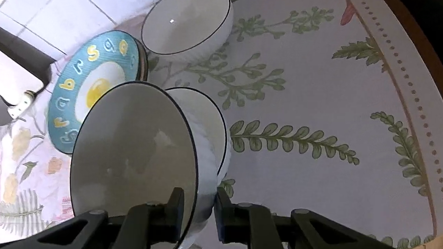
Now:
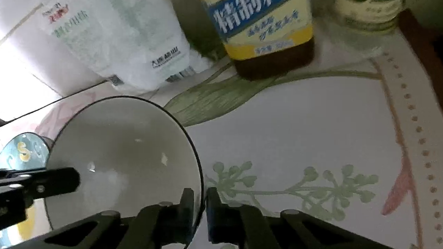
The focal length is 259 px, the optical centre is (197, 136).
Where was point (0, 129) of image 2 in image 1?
[52, 64]
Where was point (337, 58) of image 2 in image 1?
out of view
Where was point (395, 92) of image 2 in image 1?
out of view
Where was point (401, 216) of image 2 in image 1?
[353, 23]
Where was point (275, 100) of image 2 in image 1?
out of view
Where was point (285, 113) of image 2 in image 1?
out of view
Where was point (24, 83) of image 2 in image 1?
[86, 14]
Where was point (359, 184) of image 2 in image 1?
[323, 12]
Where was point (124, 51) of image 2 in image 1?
out of view
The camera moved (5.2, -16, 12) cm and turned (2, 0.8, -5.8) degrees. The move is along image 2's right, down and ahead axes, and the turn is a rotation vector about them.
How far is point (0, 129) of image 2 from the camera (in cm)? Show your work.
In image 1: (52, 64)
Lens distortion: too large to triangulate
Depth ≈ 38.6 cm
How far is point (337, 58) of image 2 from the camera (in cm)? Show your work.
In image 1: out of view, so can't triangulate
Depth ≈ 18.9 cm
